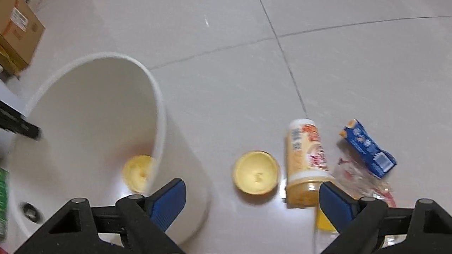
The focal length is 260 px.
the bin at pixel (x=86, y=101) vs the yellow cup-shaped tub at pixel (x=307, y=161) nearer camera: The bin
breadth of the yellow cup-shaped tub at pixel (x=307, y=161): 7 cm
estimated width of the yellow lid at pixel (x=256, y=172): 8 cm
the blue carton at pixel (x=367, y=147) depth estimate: 43 cm
